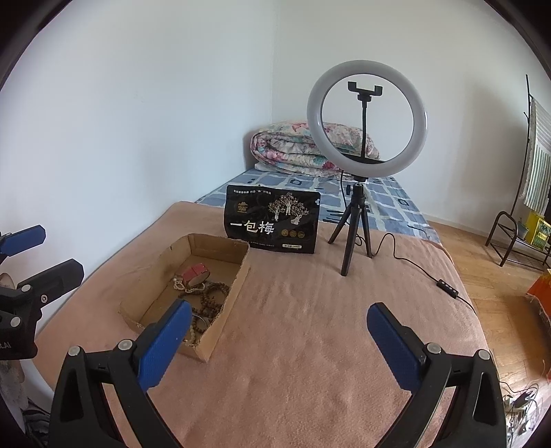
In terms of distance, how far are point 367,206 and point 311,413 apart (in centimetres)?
83.6

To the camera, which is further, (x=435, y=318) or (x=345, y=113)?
(x=345, y=113)

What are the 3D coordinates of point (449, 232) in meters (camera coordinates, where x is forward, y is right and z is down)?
(1.397, 1.509, -0.061)

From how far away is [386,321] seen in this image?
8.6cm

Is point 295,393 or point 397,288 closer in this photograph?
point 295,393

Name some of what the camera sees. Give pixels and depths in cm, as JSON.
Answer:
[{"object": "box", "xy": [207, 343], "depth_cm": 26.8}, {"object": "brown beads", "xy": [210, 300], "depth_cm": 37.0}]

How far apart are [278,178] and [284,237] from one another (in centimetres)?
70.0

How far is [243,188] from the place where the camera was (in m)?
0.514

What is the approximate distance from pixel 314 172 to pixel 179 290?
1.032 meters

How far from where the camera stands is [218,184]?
1015mm

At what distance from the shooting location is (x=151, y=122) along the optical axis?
50.8 centimetres

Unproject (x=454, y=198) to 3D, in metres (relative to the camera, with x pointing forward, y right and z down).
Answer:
(1.364, 1.575, -0.362)

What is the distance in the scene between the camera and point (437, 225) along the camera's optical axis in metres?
1.485

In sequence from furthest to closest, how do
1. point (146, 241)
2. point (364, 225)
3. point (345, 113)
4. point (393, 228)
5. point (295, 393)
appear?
point (345, 113), point (393, 228), point (146, 241), point (364, 225), point (295, 393)

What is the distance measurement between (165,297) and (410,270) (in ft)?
1.936

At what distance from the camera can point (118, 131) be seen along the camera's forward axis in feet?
1.333

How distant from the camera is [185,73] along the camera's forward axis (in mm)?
551

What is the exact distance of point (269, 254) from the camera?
52.8 centimetres
